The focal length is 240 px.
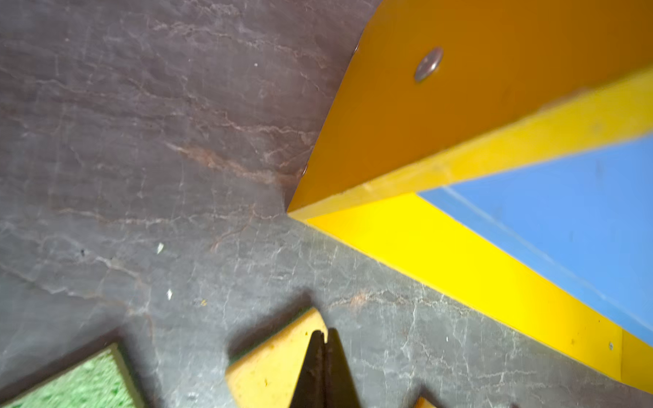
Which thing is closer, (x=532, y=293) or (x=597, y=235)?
(x=597, y=235)

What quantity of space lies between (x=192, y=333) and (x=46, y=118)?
0.154 metres

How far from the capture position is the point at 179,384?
6.28 inches

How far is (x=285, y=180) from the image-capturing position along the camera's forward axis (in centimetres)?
20.1

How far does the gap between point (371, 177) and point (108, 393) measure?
0.177 metres

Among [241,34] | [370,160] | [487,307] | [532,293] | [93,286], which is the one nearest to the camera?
[370,160]

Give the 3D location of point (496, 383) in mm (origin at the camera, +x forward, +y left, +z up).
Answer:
(263, -181, -178)

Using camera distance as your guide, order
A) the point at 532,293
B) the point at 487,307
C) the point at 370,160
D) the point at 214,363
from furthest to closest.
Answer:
the point at 532,293 > the point at 487,307 > the point at 214,363 > the point at 370,160

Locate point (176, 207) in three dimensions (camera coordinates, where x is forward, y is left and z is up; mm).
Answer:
(169, 104, -2)

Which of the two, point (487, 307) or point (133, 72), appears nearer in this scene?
point (133, 72)

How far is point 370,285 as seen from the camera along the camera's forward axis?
0.719ft

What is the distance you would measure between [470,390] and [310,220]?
23.3 cm

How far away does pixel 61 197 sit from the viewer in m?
0.147

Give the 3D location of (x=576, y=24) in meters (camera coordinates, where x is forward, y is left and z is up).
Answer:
(0.040, -0.040, 0.027)

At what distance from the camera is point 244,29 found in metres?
0.203

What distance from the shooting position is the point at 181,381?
0.160 meters

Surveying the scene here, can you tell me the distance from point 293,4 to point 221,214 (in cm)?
18.8

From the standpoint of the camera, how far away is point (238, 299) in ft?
0.585

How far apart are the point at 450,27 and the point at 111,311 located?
0.218 meters

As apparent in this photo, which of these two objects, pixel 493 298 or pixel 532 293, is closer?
pixel 493 298

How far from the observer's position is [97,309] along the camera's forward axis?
147mm

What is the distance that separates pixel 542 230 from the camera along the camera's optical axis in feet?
0.281

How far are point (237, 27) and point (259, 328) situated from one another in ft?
0.732
